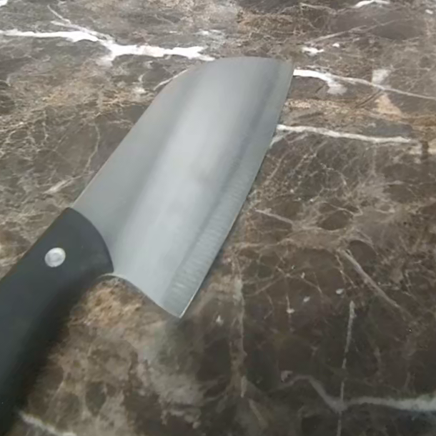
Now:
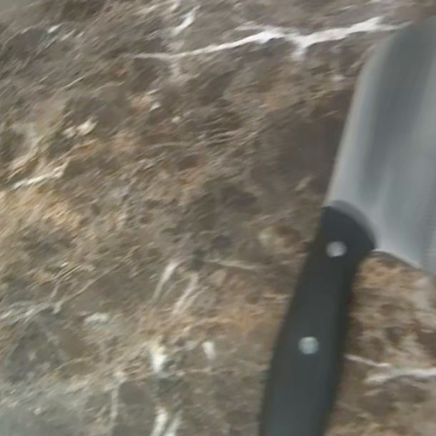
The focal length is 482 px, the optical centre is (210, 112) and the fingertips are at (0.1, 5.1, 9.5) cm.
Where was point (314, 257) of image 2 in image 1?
[19, 266]
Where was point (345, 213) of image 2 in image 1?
[83, 219]
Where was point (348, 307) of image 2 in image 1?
[50, 347]
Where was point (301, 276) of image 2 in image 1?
out of view
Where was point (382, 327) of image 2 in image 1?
[85, 380]
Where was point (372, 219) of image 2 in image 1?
[117, 237]
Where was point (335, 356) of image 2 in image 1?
[4, 413]
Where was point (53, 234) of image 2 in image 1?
out of view
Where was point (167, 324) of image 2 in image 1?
out of view
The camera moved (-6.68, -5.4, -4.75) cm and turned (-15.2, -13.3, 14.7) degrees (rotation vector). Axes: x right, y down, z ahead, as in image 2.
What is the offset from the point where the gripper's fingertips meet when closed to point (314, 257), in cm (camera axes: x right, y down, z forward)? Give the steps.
In image 1: (19, 266)
Lens distortion: small
With the camera's turn undone = (19, 266) rotated by (15.2, 13.3, -14.7) degrees = (170, 155)
Disparity in x = 170 - 314 = -144 px
Pixels from centre = 170 - 210 = -40 px
Depth = (focal length * move right - pixels from centre * move ahead) / disparity = (482 * (-6.68) - (-40) * (-4.75)) / (-144) = (-3219.76 - 190) / (-144) = -3409.76 / (-144) = 23.7 cm
Right of the camera ~ 5.1 cm
Down from the camera ~ 6.6 cm
Offset = (right, down, depth) - fingertips = (5.1, 6.6, 23.7) - (0.1, 5.1, 9.5) = (5.0, 1.5, 14.2) cm
Between the fingers? no
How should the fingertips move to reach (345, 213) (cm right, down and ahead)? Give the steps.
In image 1: (83, 219)
Lens distortion: small
With the camera's turn undone = (83, 219) rotated by (15.2, 13.3, -14.7) degrees = (212, 102)
Disparity in x = 212 - 345 = -133 px
Pixels from centre = 212 - 210 = 2 px
Depth = (focal length * move right - pixels from centre * move ahead) / disparity = (482 * (-6.68) - 2 * (-4.75)) / (-133) = (-3219.76 - (-9.5)) / (-133) = -3210.26 / (-133) = 24.1 cm
Right of the camera ~ 6.8 cm
Down from the camera ~ 4.7 cm
Offset = (right, down, depth) - fingertips = (6.8, 4.7, 24.1) - (0.1, 5.1, 9.5) = (6.7, -0.4, 14.6) cm
Between the fingers? no
